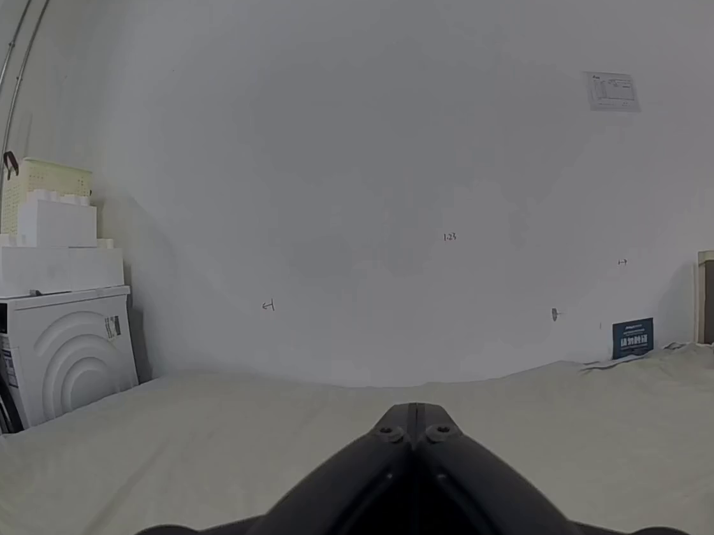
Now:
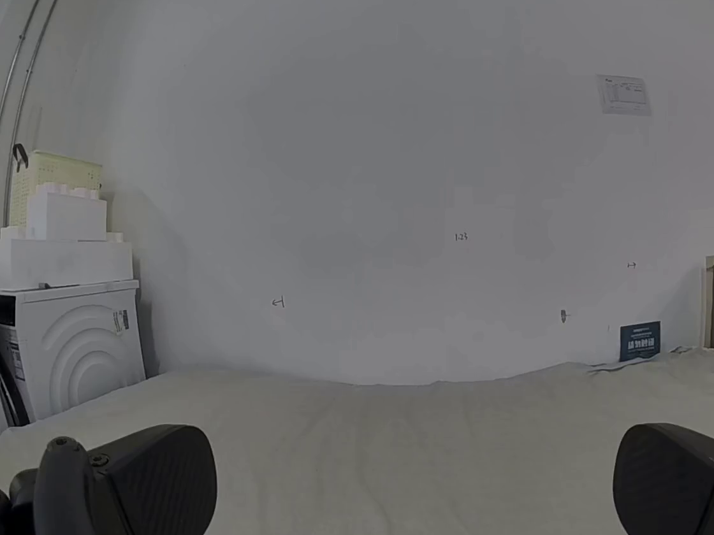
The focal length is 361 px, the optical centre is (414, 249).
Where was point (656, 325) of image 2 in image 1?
[649, 322]
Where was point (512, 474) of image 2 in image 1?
hidden
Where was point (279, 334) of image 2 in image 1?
[270, 337]
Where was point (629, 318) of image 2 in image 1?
[621, 315]
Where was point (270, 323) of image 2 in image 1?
[261, 326]
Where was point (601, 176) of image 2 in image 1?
[590, 173]
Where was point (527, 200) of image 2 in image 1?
[515, 199]
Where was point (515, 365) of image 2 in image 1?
[507, 364]
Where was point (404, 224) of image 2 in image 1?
[392, 225]
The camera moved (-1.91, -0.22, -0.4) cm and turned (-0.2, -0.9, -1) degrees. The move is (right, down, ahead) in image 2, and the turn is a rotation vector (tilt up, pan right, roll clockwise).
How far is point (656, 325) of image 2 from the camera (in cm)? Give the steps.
Same point in image 1: (649, 322)
Lens distortion: too large to triangulate
Estimated depth ≈ 110.7 cm
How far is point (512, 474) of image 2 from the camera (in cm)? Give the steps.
Same point in image 1: hidden, so can't triangulate
Estimated depth ≈ 54.0 cm
